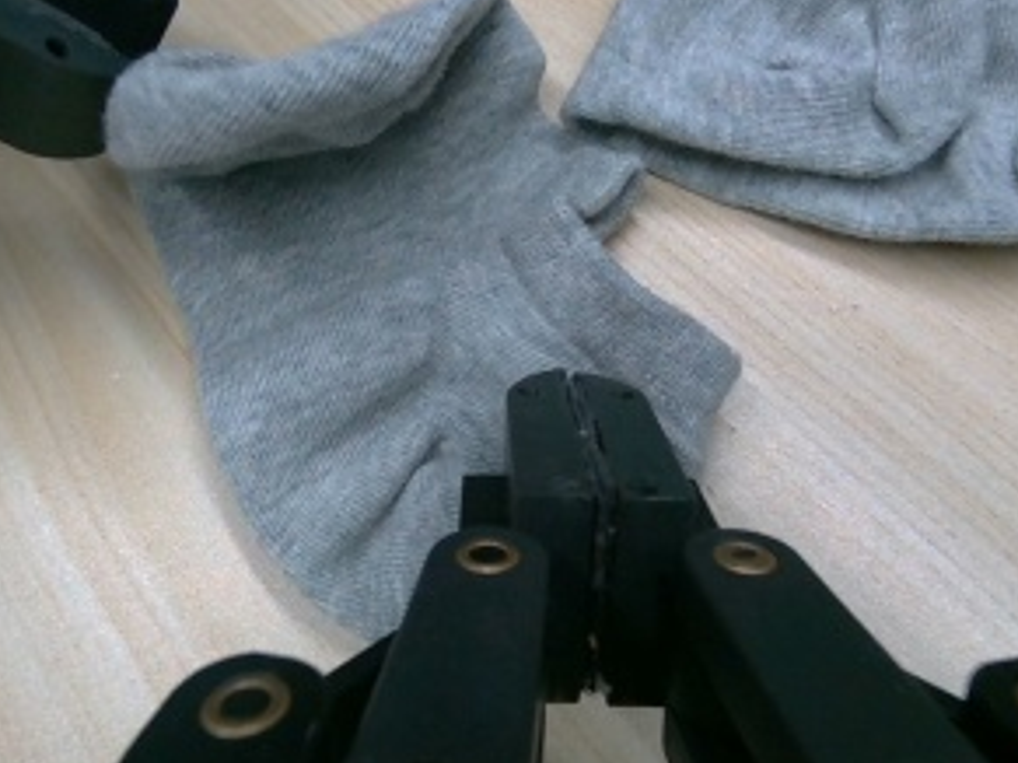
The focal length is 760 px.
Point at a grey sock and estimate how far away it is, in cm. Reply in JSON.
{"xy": [383, 215], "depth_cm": 11.9}
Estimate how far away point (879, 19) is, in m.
0.132
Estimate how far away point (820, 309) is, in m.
0.126
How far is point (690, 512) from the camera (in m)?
0.071
